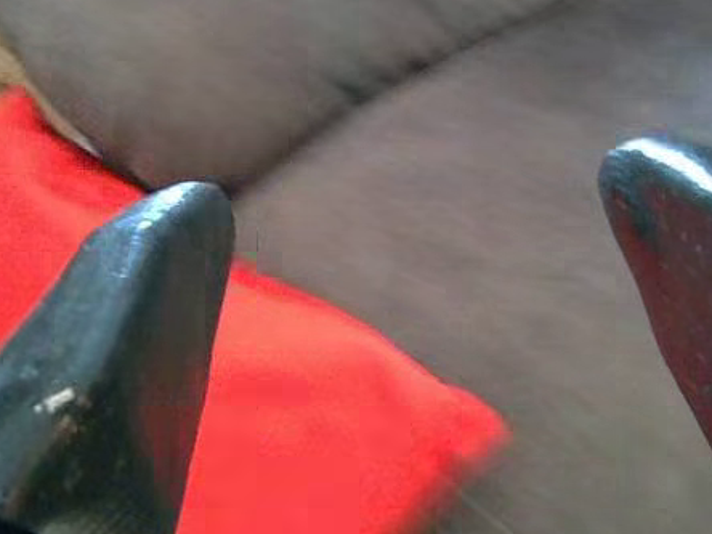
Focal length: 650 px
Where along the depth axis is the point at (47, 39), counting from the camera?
38.6 cm
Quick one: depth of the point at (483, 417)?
24.6 cm
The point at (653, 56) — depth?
44.8 cm
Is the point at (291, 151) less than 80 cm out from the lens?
Yes
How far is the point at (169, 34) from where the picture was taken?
37.7 cm
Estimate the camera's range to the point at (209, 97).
38.5 cm
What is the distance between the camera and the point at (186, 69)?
37.9 cm
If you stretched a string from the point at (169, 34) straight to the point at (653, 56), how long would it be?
33.2 cm
